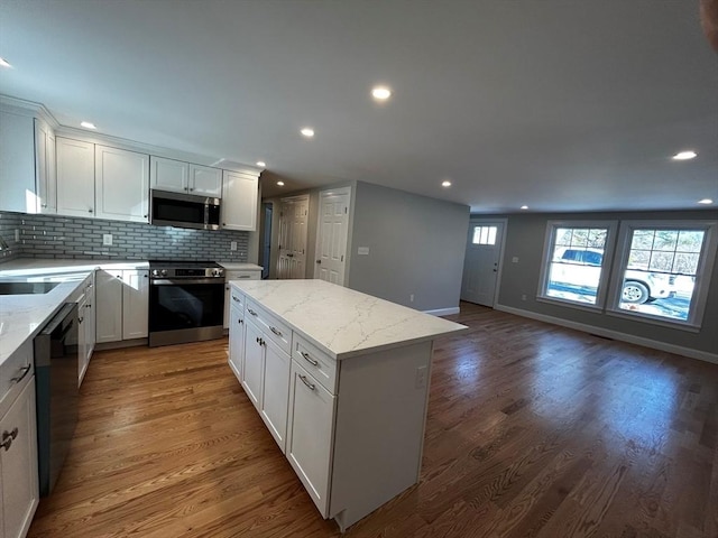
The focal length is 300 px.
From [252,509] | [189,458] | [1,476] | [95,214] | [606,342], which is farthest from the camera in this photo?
[606,342]

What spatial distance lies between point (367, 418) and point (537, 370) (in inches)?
120

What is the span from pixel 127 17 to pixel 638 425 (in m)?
4.39

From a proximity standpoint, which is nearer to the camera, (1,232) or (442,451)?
(442,451)

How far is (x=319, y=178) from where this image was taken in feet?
15.0

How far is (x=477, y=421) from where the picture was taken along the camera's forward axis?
2418 millimetres

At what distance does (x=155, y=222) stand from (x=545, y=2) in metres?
3.82

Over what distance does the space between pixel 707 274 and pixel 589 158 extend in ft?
12.9

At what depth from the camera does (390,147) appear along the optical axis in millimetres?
2793

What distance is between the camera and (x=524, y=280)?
6629 mm

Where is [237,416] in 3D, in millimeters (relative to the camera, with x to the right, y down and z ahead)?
(-912, 1105, 2232)

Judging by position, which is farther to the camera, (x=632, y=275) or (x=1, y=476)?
(x=632, y=275)

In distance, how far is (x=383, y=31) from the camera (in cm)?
128

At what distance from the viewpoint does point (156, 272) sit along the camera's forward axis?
3197 mm

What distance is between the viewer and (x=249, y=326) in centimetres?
230

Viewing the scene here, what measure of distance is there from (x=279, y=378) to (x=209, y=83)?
1.85m

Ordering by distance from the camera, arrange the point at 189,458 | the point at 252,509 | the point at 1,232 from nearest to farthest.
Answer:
1. the point at 252,509
2. the point at 189,458
3. the point at 1,232

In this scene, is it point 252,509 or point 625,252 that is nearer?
point 252,509

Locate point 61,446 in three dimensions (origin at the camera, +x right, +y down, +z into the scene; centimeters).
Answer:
(-156, 93, 156)

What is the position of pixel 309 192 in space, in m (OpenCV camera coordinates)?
(-0.93, -1.44, 5.57)

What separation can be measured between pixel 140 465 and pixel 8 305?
1137 mm

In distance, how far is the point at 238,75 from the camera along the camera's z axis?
1.71 meters

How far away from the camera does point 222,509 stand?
1503 millimetres
